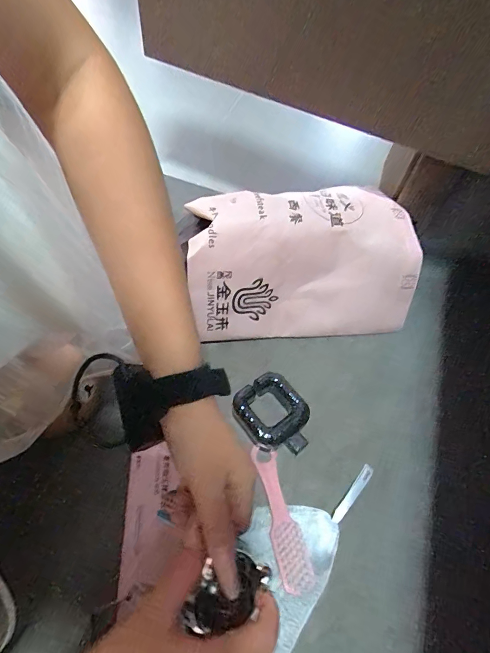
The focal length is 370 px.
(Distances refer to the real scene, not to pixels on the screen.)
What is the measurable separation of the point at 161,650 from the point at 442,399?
0.422 meters

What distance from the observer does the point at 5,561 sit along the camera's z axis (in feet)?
1.085

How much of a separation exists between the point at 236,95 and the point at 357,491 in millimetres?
633

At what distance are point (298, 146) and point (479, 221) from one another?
0.313 m

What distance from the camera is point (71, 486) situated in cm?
37.5

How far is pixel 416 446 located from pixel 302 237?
0.975 ft

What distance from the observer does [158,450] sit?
416 millimetres

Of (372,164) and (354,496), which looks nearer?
(354,496)

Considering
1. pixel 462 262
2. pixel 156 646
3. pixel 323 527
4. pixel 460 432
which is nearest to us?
pixel 156 646

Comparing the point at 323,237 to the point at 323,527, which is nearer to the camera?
the point at 323,527

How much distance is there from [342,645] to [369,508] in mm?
129

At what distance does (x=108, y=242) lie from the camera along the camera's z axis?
9.87 inches

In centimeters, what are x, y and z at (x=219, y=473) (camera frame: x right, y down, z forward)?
(-1.8, 10.2, 25.5)

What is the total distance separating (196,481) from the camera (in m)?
0.253

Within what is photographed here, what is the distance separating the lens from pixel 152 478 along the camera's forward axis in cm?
40.0

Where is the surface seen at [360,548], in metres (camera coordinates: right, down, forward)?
(0.125, 0.240, 0.399)

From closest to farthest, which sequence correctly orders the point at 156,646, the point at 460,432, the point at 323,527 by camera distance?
the point at 156,646, the point at 323,527, the point at 460,432

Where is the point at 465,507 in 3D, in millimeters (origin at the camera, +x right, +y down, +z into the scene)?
(253, 208, 423)

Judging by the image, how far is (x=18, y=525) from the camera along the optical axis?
0.345 metres

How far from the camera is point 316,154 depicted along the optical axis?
63.0cm

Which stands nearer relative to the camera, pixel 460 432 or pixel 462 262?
pixel 460 432

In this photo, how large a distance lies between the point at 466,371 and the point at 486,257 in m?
0.178

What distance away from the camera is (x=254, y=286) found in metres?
0.478
